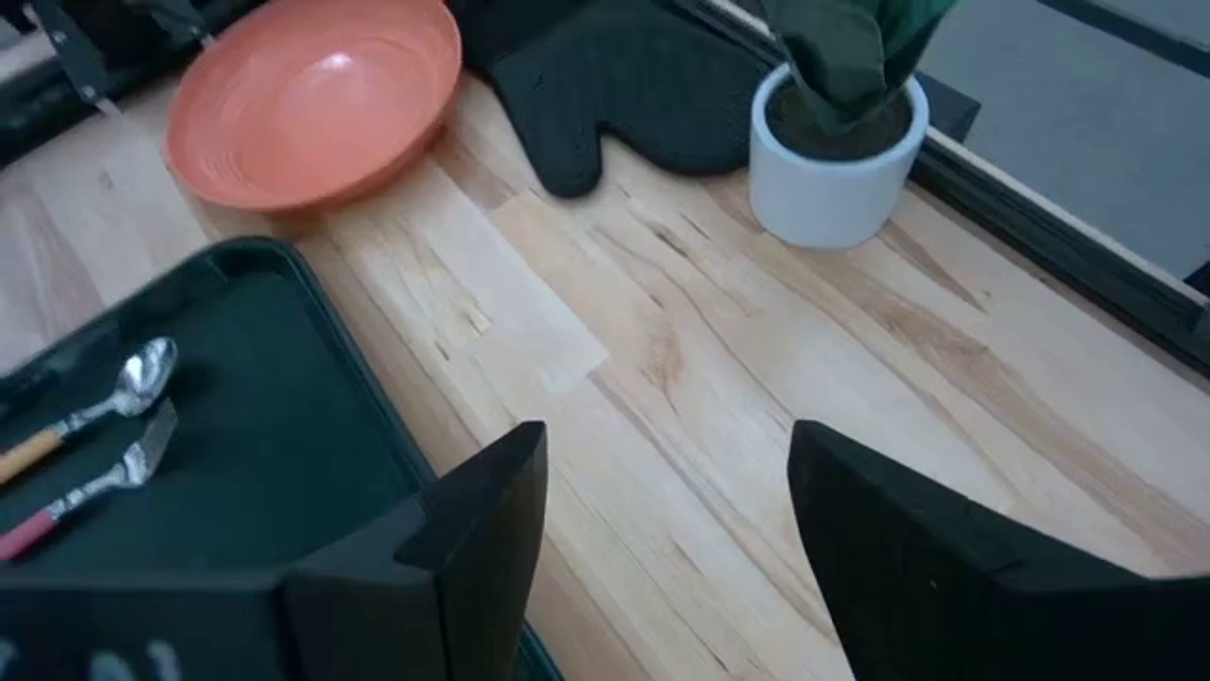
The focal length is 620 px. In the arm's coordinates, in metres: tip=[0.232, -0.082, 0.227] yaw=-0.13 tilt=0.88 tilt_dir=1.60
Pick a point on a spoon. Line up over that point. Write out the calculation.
Spoon: pixel (148, 366)
Going straight down, the gripper lands at: (711, 601)
Gap right in the picture ≈ -0.361 m
Gap up in the picture ≈ 0.144 m
Picture right, in the arm's axes = (cos(yaw), sin(yaw)) = (cos(-0.13), sin(-0.13)) = (0.992, -0.130)
Picture up, in the arm's axes = (-sin(yaw), cos(yaw)) = (0.130, 0.992)
Move = gap right × picture right + gap up × picture up = -0.361 × (0.992, -0.130) + 0.144 × (0.130, 0.992) = (-0.339, 0.190) m
Goal = tip + move = (0.232, -0.082) + (-0.339, 0.190) = (-0.107, 0.108) m
Length of the move = √((-0.339)² + 0.190²) = 0.389 m
Already lined up (within 0.02 m)? 0.389 ≥ 0.02, so no
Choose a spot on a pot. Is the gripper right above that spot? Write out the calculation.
Pot: pixel (821, 199)
Going straight down, the gripper lands at: (711, 601)
Gap right in the picture ≈ 0.080 m
Gap up in the picture ≈ 0.207 m
Picture right, in the arm's axes = (cos(yaw), sin(yaw)) = (cos(-0.13), sin(-0.13)) = (0.992, -0.130)
Picture up, in the arm's axes = (-sin(yaw), cos(yaw)) = (0.130, 0.992)
Move = gap right × picture right + gap up × picture up = 0.080 × (0.992, -0.130) + 0.207 × (0.130, 0.992) = (0.106, 0.195) m
Goal = tip + move = (0.232, -0.082) + (0.106, 0.195) = (0.338, 0.113) m
Length of the move = √(0.106² + 0.195²) = 0.222 m
Lined up (within 0.02 m)? 0.222 ≥ 0.02, so no
